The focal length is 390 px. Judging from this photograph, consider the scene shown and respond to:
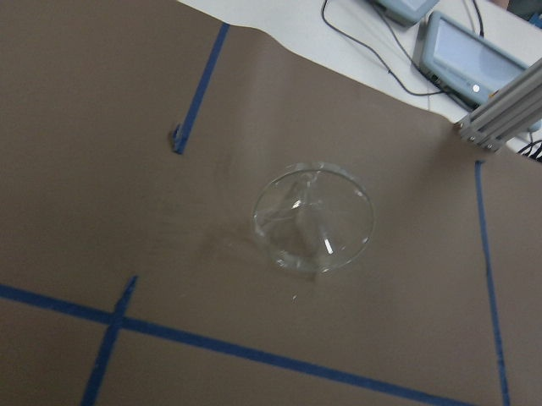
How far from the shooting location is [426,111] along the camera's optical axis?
22.43 inches

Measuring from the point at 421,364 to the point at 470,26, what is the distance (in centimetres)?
87.9

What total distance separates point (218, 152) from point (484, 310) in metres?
0.35

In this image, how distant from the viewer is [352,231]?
0.44 metres

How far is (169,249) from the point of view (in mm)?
357

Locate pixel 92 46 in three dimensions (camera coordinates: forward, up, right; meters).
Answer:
(0.424, 0.172, -0.193)

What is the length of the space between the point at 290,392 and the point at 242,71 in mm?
361

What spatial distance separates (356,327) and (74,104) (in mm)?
355

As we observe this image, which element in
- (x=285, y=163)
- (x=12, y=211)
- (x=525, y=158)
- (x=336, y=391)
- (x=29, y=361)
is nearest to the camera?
(x=29, y=361)

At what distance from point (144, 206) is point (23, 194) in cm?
9.9

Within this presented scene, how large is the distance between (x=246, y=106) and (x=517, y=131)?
374mm

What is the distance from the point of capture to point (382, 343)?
1.281 ft

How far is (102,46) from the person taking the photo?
0.43 meters

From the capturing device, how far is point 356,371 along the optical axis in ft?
1.21

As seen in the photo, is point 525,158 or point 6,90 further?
point 525,158

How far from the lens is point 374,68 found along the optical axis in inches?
29.30

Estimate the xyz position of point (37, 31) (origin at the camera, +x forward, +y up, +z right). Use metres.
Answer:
(0.408, 0.181, -0.243)

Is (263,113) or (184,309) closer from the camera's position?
(184,309)

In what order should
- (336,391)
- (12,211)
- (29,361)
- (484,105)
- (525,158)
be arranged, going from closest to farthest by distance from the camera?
(29,361) → (12,211) → (336,391) → (484,105) → (525,158)

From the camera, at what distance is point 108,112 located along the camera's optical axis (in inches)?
15.61

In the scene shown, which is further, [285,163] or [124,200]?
[285,163]

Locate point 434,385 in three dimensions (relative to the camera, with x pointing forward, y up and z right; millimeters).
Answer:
(391, -181, 163)

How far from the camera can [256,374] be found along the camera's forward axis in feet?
1.11
